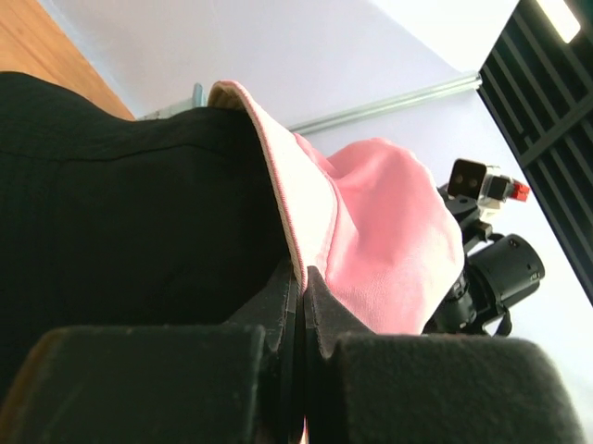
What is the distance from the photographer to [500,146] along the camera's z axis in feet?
3.43

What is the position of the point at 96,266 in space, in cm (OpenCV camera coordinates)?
(-8.9, 1.8, 15.5)

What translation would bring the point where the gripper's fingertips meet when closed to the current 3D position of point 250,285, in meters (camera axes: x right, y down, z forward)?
(-0.022, 0.008, 0.011)

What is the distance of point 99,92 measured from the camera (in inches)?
24.81

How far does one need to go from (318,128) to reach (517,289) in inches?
31.13

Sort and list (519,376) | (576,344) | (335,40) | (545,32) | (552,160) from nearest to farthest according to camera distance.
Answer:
(519,376) → (335,40) → (576,344) → (545,32) → (552,160)

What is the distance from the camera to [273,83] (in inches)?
33.90

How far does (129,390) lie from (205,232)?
0.13 m

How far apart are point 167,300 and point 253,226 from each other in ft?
0.16

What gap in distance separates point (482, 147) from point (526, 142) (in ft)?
7.65

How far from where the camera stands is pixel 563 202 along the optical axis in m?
2.77

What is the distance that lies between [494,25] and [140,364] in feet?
3.70

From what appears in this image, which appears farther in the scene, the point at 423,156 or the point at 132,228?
the point at 423,156

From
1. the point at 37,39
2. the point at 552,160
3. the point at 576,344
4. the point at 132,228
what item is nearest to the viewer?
the point at 132,228

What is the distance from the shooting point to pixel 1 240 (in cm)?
14.8

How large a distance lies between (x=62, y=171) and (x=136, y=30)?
581 millimetres

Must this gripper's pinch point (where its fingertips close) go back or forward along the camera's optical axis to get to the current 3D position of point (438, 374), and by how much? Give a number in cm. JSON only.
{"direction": "back", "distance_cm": 11.7}

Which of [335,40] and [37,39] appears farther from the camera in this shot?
[335,40]

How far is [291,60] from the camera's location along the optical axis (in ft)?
2.66

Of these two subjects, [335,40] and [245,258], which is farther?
[335,40]

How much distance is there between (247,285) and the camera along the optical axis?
0.16 m

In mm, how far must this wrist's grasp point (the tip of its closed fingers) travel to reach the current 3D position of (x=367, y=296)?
40

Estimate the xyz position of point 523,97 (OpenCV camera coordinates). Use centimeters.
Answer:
(177.0, -102.4, 286.6)

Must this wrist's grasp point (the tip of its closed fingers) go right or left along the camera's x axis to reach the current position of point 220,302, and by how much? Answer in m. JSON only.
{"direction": "left", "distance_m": 0.035}

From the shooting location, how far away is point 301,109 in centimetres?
99.1

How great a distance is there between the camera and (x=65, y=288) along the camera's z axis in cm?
15.3

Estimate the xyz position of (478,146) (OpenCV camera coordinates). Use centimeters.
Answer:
(51.4, -23.0, 104.8)
